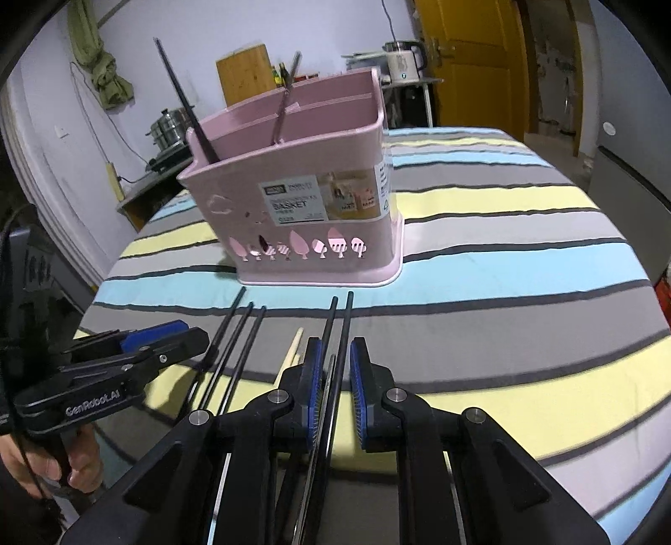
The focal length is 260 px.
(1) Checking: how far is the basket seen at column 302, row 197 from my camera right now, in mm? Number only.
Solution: 144
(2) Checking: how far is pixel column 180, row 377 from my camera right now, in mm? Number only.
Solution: 167
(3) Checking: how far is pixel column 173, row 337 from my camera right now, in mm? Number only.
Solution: 139
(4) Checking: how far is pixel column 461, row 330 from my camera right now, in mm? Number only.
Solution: 140
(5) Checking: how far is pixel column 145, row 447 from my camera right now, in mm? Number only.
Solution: 127
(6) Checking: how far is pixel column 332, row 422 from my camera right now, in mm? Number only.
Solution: 125
